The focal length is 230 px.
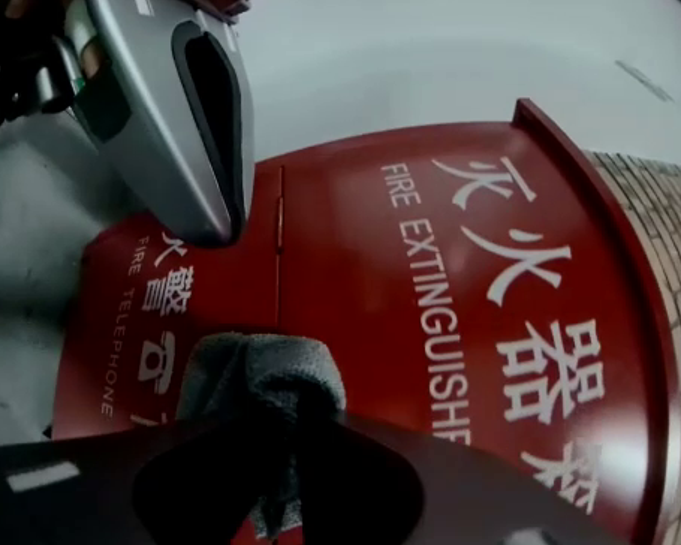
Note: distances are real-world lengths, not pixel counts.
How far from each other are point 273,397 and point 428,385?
2.75 inches

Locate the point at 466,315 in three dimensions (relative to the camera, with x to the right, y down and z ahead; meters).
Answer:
(0.062, 0.020, 0.108)

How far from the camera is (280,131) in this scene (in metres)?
0.362

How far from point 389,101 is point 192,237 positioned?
41.0 centimetres

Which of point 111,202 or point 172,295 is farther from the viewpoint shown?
point 111,202

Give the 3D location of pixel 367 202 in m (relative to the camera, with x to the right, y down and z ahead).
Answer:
(0.018, -0.045, 0.147)

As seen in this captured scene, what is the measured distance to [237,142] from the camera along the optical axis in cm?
8.5

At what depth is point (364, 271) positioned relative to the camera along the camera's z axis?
0.416 feet

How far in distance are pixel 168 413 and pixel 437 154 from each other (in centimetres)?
25.9

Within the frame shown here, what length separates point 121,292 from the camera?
156 mm

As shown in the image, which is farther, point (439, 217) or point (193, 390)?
point (439, 217)

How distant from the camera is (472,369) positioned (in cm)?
9.7

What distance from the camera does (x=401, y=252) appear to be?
5.04 inches

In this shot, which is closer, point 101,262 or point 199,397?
point 199,397

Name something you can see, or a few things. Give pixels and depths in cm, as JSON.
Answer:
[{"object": "bunched grey cloth", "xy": [261, 367], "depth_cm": 9.1}, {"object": "red fire extinguisher box", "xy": [484, 292], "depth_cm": 11.1}]

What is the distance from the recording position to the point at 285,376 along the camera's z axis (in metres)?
0.087

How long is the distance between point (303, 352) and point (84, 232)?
41.4 centimetres

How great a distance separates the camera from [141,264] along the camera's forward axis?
166mm
